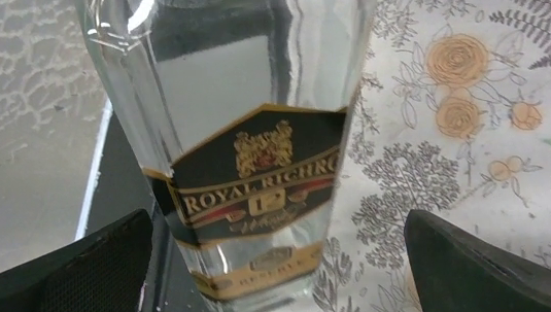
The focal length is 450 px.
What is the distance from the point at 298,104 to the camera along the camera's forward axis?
0.10 metres

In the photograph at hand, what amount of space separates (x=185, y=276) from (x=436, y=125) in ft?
0.65

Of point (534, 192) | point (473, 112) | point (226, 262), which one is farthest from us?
point (473, 112)

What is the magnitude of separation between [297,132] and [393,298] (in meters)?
0.19

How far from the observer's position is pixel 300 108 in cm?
10.3

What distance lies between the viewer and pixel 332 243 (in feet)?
0.95

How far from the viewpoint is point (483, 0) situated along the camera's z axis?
30.5 cm

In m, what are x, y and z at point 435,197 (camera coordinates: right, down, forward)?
(0.100, 0.026, 0.277)

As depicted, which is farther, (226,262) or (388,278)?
(388,278)

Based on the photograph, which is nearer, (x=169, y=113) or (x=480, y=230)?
(x=169, y=113)

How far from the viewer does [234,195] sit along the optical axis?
0.408 feet

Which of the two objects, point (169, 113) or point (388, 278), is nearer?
point (169, 113)

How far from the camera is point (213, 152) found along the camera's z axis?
0.11 meters

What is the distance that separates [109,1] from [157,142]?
31mm

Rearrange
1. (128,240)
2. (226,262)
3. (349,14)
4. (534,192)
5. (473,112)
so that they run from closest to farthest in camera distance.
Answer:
1. (349,14)
2. (128,240)
3. (226,262)
4. (534,192)
5. (473,112)

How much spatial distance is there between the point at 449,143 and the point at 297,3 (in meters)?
0.23

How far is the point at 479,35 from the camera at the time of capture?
11.77 inches

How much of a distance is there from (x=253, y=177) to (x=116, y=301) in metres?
0.05

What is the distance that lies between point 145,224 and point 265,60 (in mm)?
82

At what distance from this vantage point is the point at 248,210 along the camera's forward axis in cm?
13.4

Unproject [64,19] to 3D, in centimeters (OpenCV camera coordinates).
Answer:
(-20.2, -13.1, 42.9)

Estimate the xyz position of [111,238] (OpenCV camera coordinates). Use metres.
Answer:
(-0.043, 0.021, 0.116)

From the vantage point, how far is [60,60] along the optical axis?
1.359 ft
